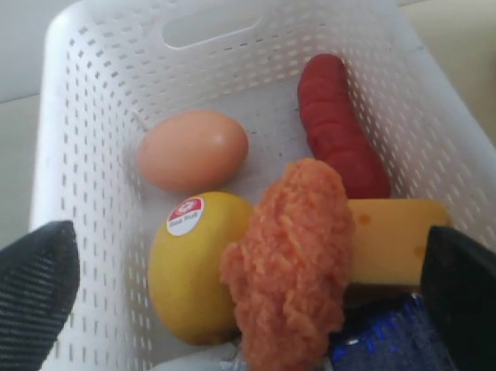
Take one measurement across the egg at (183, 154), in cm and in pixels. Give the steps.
Physical size ≈ 5.8 cm
Edges: (137, 164), (248, 142)
Size in pixels = √((248 − 137)² + (164 − 142)²) = 113 px
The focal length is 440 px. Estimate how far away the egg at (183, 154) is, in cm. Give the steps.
Distance from the camera = focal length × physical size / size in pixels = 440 × 5.8 / 113 = 22.6 cm
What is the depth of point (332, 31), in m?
0.237
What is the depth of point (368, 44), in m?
0.199
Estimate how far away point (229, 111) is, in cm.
26.6
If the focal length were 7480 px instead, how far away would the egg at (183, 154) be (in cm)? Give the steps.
Distance from the camera = focal length × physical size / size in pixels = 7480 × 5.8 / 113 = 383.9 cm
